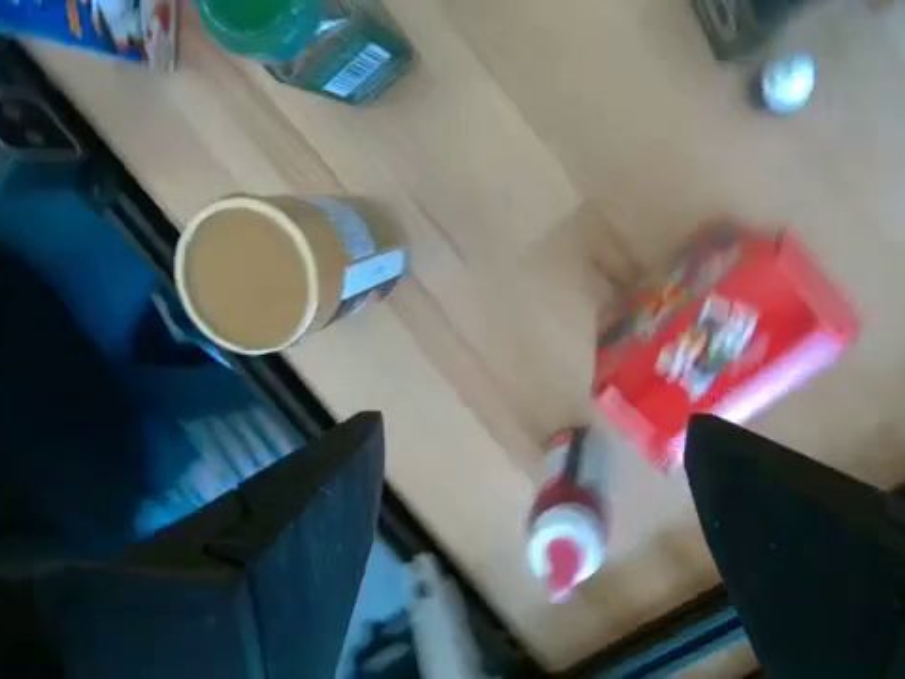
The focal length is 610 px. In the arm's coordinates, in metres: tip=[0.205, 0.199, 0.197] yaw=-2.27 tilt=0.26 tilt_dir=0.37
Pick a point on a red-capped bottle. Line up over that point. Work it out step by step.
Red-capped bottle: at (568, 519)
Spot straight below the gripper: (597, 279)
Error right in the picture ≈ -0.003 m
Error up in the picture ≈ -0.082 m
Picture right, in the arm's axes = (cos(yaw), sin(yaw)) = (cos(-2.27), sin(-2.27)) = (-0.644, -0.765)
Picture up, in the arm's axes = (-sin(yaw), cos(yaw)) = (0.765, -0.644)
Move = error right × picture right + error up × picture up = -0.003 × (-0.644, -0.765) + (-0.082) × (0.765, -0.644) = (-0.061, 0.055) m
Target = tip + move = (0.205, 0.199) + (-0.061, 0.055) = (0.144, 0.254) m
Distance to move = √((-0.061)² + 0.055²) = 0.082 m
Already lined up (within 0.02 m)? 0.082 ≥ 0.02, so no
